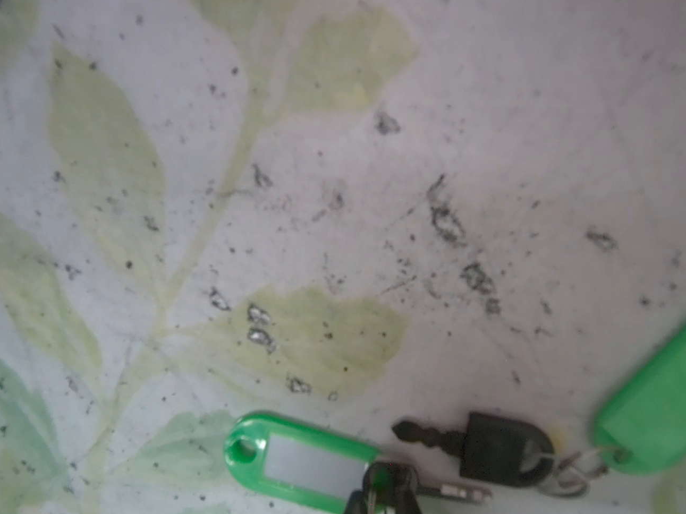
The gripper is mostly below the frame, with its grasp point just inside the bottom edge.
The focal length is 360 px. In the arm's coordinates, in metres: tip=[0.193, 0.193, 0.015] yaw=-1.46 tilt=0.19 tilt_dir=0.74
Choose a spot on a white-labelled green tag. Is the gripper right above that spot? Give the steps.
White-labelled green tag: at (305, 465)
Going straight down, the gripper lands at: (384, 495)
Offset right in the image ~ -0.023 m
Offset up in the image ~ 0.006 m
Image right, in the arm's axes = (cos(yaw), sin(yaw)) = (cos(-1.46), sin(-1.46)) = (0.111, -0.994)
Image up, in the arm's axes = (-sin(yaw), cos(yaw)) = (0.994, 0.111)
Move = offset right * image right + offset up * image up = -0.023 * (0.111, -0.994) + 0.006 * (0.994, 0.111) = (0.003, 0.024) m
New position = tip + move = (0.193, 0.193) + (0.003, 0.024) = (0.196, 0.217) m
Length of the move = sqrt(0.003**2 + 0.024**2) = 0.024 m
Lined up (within 0.02 m)? 0.024 >= 0.02, so no
